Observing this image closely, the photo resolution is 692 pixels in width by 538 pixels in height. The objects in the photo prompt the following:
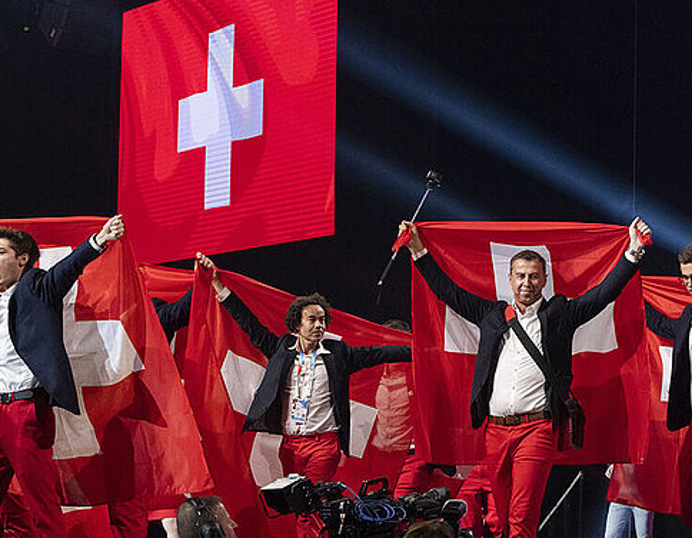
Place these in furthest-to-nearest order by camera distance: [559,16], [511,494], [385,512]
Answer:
1. [559,16]
2. [511,494]
3. [385,512]

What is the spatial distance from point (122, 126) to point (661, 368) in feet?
18.9

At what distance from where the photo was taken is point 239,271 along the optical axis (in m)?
19.2

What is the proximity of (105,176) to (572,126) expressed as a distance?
153 inches

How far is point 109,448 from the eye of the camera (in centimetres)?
1235

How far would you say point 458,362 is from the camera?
44.5 feet

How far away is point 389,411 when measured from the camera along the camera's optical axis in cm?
1585

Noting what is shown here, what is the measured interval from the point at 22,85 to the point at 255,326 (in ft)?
19.3

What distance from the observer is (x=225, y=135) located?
1809 cm

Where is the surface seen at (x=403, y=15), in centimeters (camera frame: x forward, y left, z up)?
(1826, -41, 179)

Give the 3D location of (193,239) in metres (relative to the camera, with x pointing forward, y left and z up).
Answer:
(18.04, 1.06, 0.20)

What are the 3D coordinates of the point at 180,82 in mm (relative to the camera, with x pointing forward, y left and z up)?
(18834, 1203, 1359)

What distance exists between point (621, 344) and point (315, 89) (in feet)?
13.6

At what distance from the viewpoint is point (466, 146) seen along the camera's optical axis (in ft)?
59.7

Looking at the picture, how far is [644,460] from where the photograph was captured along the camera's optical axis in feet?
44.0

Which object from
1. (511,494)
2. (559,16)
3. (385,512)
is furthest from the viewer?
(559,16)

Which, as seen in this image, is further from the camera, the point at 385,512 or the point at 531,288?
the point at 531,288

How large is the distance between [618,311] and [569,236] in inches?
20.8

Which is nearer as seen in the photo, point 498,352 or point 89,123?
point 498,352

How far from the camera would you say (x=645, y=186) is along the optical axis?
707 inches

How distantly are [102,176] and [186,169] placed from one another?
1603mm

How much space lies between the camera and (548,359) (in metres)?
11.7

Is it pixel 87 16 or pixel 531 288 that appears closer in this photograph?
pixel 531 288
